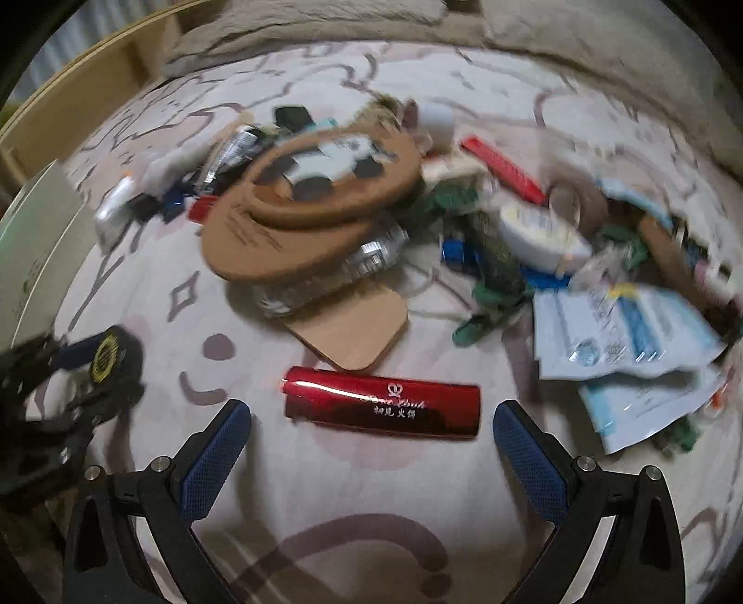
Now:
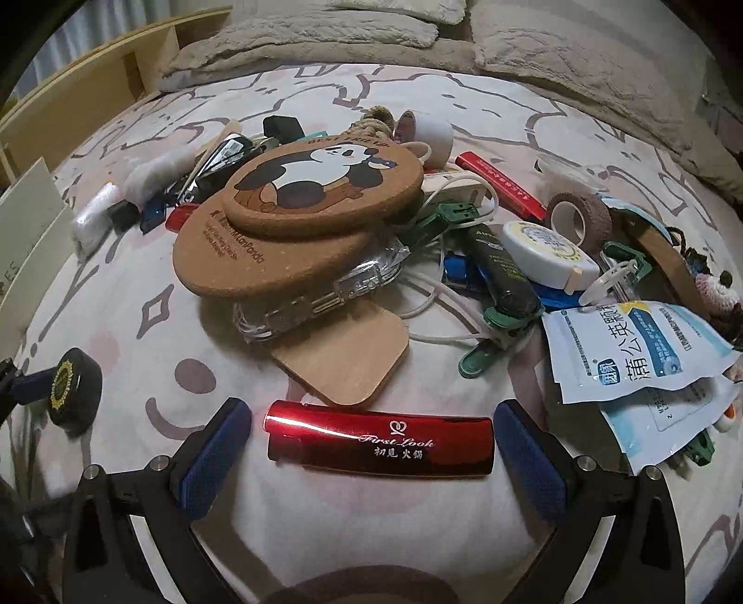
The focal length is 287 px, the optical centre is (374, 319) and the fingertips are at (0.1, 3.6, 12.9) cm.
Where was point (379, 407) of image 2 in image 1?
[379, 372]
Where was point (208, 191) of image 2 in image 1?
[226, 184]
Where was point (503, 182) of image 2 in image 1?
[505, 165]
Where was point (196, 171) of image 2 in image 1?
[211, 161]
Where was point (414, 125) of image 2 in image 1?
[417, 116]
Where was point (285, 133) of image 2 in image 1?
[296, 122]
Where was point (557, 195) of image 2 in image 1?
[557, 180]
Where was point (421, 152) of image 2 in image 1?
[423, 143]
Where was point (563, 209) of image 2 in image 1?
[562, 193]
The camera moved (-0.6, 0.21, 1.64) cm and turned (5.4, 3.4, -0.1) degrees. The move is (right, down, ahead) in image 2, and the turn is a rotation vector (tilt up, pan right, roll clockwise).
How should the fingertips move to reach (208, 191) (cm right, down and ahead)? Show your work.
Same point in image 1: (226, 184)
Lens distortion: too large to triangulate
Estimated depth ~ 13.8 cm
Right of the camera ~ -9.9 cm
Down from the camera ~ -7.6 cm
Offset = (right, down, depth) - fingertips = (-9.9, -7.6, 13.8) - (0.1, 3.6, 12.9) = (-10.0, -11.2, 0.9) cm
If I closed now, would that point be between the fingertips? no
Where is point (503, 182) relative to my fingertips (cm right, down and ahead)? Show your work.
Same point in image 1: (505, 165)
Lens distortion: too large to triangulate
Estimated depth ~ 16.7 cm
Right of the camera ~ 8.9 cm
Down from the camera ~ -9.5 cm
Offset = (right, down, depth) - fingertips = (8.9, -9.5, 16.7) - (0.1, 3.6, 12.9) = (8.8, -13.1, 3.8) cm
If I closed now, would that point be between the fingertips? no
